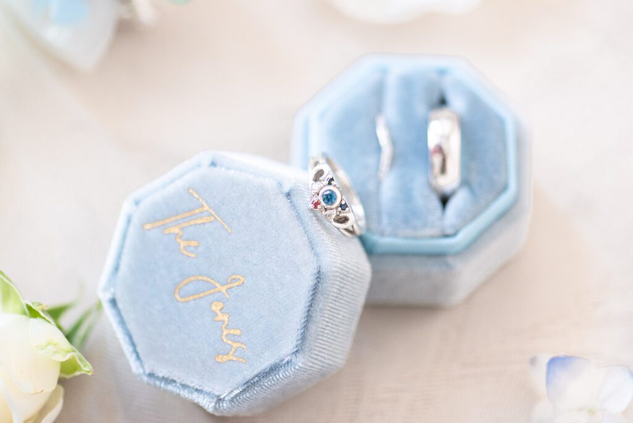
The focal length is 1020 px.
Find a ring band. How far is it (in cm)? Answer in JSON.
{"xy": [444, 151], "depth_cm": 23.9}
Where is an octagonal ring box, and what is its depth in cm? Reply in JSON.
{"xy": [233, 284], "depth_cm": 22.1}
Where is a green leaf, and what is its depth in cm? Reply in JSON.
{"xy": [57, 348], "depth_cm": 21.0}
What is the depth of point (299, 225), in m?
0.217
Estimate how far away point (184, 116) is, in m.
0.279
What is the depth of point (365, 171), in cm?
24.5
